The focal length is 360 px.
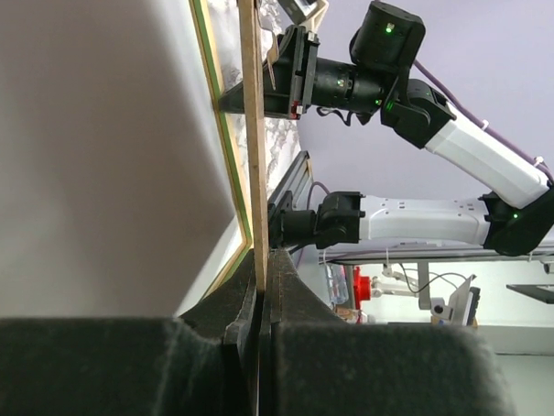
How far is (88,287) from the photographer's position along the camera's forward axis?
0.785ft

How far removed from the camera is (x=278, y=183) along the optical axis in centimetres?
67.6

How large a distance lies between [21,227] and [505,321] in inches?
136.79

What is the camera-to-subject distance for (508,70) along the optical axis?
2.320ft

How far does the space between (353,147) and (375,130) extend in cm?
6.6

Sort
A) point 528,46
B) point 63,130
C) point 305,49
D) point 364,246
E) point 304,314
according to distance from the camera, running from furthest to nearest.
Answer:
1. point 364,246
2. point 528,46
3. point 305,49
4. point 63,130
5. point 304,314

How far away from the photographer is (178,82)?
36.0 cm

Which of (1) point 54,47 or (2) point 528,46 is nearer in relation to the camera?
(1) point 54,47

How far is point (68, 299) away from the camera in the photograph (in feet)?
0.736

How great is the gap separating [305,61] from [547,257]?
0.794m

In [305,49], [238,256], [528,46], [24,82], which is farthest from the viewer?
[528,46]

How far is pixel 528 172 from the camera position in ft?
1.569

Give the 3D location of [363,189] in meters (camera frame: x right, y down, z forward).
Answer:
(0.220, -0.048, 0.912)

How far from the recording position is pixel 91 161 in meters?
0.249

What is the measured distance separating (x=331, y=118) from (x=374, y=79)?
0.409 meters

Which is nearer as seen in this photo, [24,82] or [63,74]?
[24,82]

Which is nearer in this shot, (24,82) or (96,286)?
(24,82)

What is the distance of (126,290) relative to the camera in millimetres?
274

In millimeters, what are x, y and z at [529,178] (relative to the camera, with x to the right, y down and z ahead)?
(346, -41, 479)

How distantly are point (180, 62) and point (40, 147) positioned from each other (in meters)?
0.196

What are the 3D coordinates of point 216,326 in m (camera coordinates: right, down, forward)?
(-0.012, 0.024, 0.072)

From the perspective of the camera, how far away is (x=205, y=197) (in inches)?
15.81

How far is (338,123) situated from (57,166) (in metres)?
0.706
